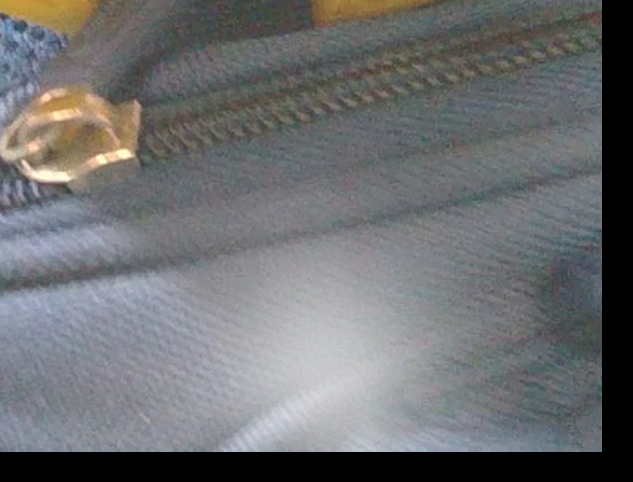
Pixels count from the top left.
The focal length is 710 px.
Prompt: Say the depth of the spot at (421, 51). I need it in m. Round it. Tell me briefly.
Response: Somewhere near 0.08 m.

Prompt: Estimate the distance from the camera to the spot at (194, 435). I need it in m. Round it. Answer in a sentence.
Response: I'd estimate 0.07 m.

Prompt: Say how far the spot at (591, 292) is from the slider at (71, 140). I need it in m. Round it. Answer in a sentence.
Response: My estimate is 0.05 m.

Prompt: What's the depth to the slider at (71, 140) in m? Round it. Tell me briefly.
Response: 0.08 m or so.

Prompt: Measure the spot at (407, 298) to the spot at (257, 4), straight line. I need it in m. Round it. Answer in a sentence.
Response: It's about 0.04 m.

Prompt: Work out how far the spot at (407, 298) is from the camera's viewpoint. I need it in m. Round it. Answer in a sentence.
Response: That's 0.07 m.

